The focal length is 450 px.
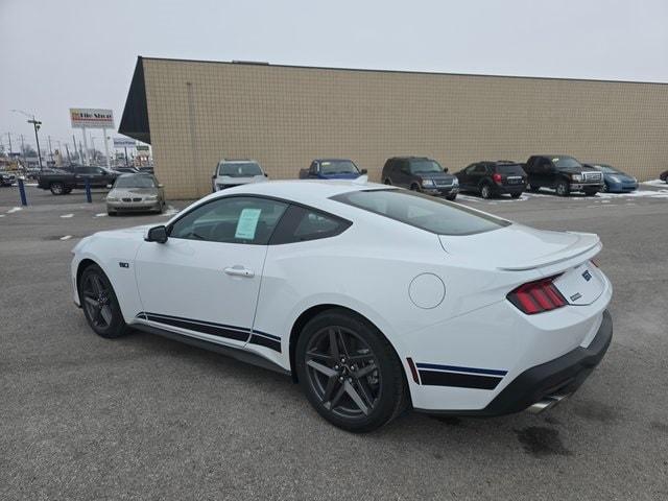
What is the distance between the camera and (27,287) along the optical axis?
19.2 ft

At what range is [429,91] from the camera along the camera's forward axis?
76.7 feet

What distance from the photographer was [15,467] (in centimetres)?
241

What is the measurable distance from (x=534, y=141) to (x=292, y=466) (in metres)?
27.1

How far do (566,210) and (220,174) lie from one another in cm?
1126

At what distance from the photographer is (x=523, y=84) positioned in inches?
979

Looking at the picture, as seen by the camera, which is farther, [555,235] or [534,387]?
[555,235]

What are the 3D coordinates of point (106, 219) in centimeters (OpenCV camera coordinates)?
(-682, -92, 1355)

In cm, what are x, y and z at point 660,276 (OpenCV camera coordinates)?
(444, 35, 615)

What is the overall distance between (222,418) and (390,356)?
1.21 m

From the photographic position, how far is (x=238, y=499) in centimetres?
219

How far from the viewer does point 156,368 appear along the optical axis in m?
3.55

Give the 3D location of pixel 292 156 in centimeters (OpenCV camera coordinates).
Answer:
(-199, -456, 2181)

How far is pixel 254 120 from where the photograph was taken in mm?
20859

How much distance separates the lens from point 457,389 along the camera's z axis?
230cm

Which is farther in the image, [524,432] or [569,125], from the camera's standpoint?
[569,125]

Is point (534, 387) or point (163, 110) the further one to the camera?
point (163, 110)

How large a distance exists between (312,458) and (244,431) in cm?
50

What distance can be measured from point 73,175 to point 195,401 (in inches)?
1022

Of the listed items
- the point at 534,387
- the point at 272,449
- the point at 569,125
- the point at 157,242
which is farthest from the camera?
the point at 569,125

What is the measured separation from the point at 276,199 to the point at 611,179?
21.7 m

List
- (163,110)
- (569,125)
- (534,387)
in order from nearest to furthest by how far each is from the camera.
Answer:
(534,387)
(163,110)
(569,125)

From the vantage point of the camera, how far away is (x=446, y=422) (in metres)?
2.84
